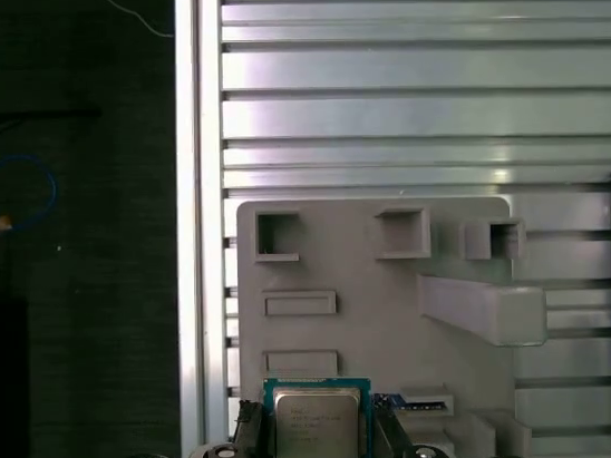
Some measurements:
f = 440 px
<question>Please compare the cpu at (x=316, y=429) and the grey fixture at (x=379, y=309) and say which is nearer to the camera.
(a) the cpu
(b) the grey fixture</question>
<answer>a</answer>
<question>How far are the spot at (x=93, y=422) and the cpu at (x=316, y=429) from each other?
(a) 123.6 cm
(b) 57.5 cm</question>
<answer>a</answer>
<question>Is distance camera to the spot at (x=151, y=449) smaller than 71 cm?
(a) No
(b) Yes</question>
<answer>a</answer>
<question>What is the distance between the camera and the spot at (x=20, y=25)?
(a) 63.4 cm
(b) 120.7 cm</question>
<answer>b</answer>
